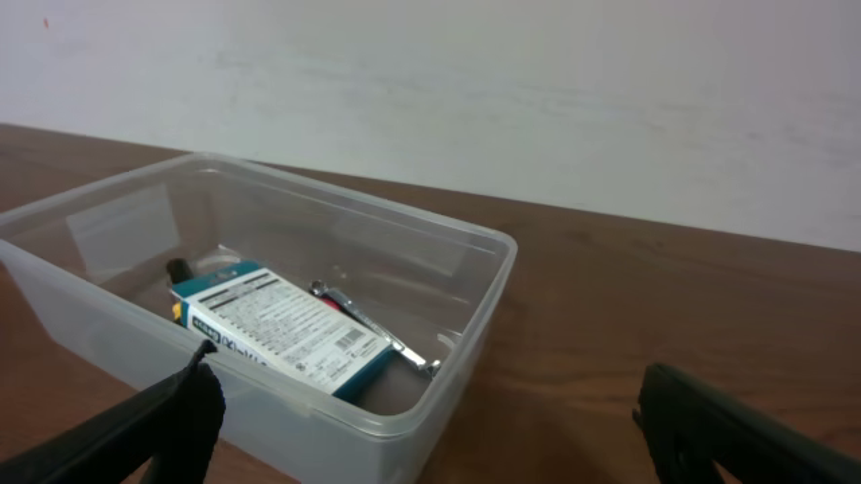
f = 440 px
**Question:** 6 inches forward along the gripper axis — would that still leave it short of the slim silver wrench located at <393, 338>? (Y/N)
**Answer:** Y

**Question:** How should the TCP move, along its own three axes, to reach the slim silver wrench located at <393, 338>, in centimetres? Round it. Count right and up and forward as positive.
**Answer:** -3, -14, 21

